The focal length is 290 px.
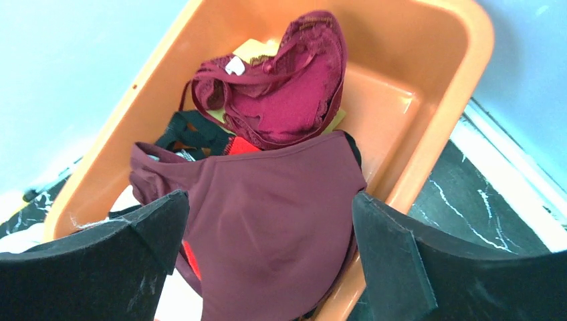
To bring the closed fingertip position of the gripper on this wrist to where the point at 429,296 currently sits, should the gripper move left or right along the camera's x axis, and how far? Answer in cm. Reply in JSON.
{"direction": "right", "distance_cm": 4.5}

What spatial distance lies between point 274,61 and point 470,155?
0.705 feet

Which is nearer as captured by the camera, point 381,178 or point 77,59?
point 381,178

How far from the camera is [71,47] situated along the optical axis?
1.094 feet

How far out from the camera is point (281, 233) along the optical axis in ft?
0.679

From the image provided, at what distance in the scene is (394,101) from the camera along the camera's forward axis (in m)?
0.313

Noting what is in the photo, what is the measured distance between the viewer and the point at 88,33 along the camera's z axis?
330mm

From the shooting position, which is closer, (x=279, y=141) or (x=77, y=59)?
(x=279, y=141)

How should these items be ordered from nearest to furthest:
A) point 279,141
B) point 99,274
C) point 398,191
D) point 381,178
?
1. point 99,274
2. point 398,191
3. point 279,141
4. point 381,178

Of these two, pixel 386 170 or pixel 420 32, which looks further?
pixel 386 170

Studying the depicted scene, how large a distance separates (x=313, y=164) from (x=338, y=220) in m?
0.043

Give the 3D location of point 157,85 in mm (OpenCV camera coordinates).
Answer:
(-132, -81, 300)

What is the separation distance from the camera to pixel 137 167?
10.95 inches

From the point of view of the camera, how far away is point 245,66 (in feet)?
0.986

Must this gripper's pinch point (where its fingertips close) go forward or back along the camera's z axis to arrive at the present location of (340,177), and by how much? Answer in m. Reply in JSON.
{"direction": "forward", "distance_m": 0.047}

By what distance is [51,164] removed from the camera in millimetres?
450

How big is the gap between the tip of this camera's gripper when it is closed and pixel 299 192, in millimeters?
64

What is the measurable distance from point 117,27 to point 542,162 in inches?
18.70

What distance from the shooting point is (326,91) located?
0.246 metres

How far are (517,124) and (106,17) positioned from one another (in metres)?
0.450

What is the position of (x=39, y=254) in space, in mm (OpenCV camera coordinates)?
(-58, 22, 68)

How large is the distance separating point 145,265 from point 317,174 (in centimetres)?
13.0

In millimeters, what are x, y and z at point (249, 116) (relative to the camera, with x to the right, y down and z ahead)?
(-34, -47, 289)

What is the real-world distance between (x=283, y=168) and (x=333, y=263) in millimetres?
76

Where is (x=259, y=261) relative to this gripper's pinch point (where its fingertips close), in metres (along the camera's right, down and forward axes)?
(-0.010, 0.051, 0.053)

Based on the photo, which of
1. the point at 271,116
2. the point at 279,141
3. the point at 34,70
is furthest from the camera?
the point at 34,70

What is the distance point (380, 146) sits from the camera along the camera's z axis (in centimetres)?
30.6
